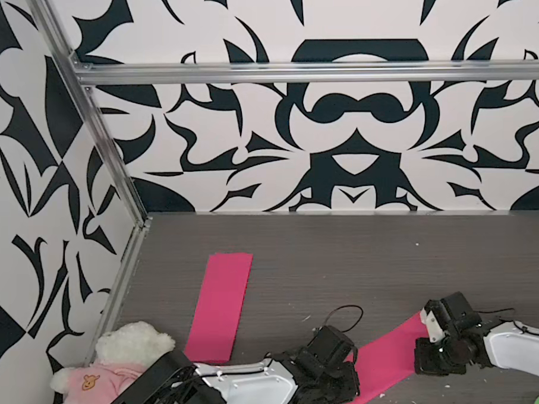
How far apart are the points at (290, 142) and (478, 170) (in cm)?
49.0
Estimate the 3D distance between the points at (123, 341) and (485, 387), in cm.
73.1
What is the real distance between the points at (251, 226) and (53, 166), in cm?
47.7
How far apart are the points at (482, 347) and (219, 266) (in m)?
0.67
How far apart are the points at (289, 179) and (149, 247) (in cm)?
41.4
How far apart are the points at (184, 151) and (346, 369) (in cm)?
68.0
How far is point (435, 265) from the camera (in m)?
1.12
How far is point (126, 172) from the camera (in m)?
1.15
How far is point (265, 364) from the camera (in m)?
0.63
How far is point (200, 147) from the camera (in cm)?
110.6
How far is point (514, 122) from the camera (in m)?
1.06
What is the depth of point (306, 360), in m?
0.73
